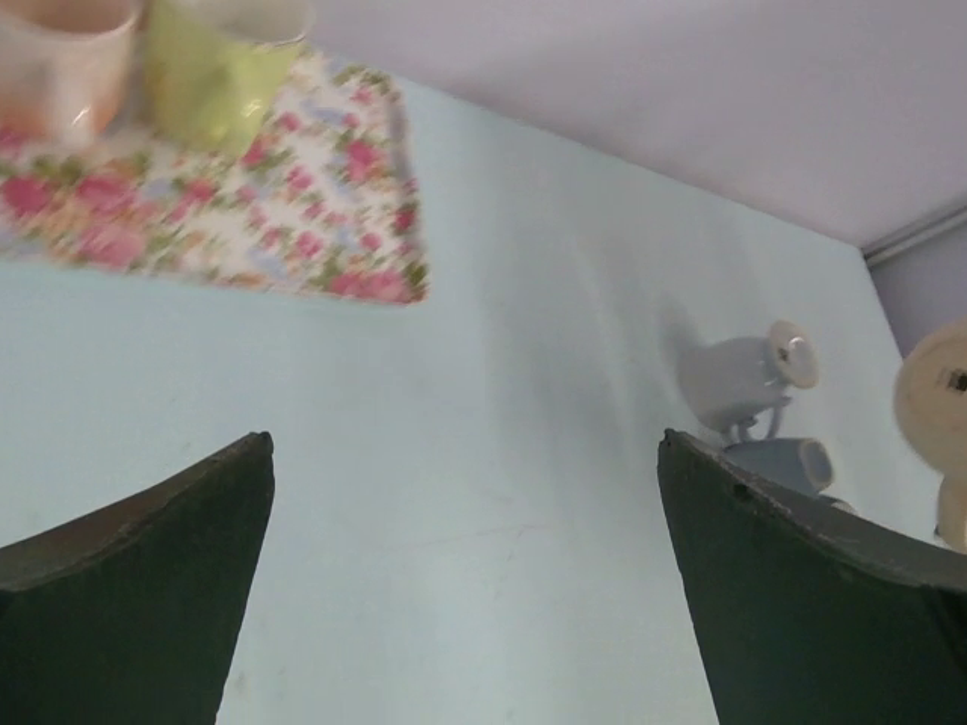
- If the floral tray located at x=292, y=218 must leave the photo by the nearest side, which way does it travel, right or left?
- Left.
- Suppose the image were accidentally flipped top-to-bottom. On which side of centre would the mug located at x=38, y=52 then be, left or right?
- Left.
